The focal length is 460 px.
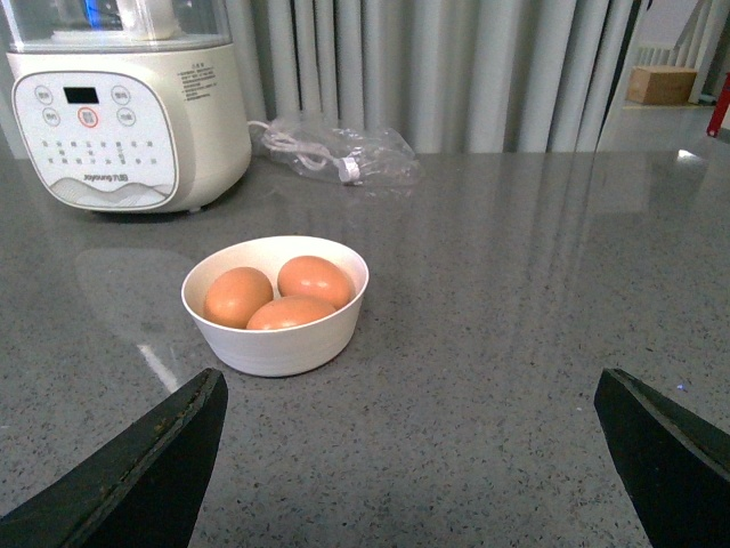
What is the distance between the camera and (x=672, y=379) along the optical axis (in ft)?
0.89

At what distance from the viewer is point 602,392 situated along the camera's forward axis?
0.10 m

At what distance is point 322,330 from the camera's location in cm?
25.3

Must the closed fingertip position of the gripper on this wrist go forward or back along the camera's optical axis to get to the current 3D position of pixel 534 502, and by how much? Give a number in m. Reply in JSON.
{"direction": "forward", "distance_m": 0.104}

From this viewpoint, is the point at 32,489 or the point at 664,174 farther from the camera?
the point at 664,174

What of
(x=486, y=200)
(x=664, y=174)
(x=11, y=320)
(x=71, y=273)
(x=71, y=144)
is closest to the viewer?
(x=11, y=320)

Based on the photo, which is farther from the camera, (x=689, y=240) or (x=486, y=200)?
(x=486, y=200)

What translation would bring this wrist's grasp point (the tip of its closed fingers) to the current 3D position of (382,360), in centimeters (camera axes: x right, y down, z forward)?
(0.3, 2.8, 18.8)

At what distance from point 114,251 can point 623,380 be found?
0.44m

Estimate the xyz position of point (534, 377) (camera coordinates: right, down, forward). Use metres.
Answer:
(0.102, 0.059, 0.273)

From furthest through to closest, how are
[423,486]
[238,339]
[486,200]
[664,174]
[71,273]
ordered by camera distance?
[664,174], [486,200], [71,273], [238,339], [423,486]

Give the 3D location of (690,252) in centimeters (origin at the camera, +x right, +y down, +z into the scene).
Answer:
(29.6, -2.4, 40.9)

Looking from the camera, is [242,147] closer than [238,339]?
No

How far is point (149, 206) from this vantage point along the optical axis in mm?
453

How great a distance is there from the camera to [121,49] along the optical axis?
39.0 centimetres

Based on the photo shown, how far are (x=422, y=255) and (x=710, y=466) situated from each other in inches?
13.67

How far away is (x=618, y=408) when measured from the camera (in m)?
0.09

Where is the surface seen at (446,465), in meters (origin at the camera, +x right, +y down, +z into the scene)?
(0.039, 0.091, 0.221)

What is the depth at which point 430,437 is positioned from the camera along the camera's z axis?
0.23m

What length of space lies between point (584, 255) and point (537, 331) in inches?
5.41

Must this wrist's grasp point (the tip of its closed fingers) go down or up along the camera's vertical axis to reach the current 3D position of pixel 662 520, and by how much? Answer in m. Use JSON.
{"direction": "down", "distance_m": 0.021}

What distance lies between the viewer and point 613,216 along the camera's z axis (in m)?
0.48

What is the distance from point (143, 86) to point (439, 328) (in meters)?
0.33

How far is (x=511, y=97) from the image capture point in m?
0.69

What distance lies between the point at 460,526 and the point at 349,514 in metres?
0.05

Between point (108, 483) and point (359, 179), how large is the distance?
529 mm

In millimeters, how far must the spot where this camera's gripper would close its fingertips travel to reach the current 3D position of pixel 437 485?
136
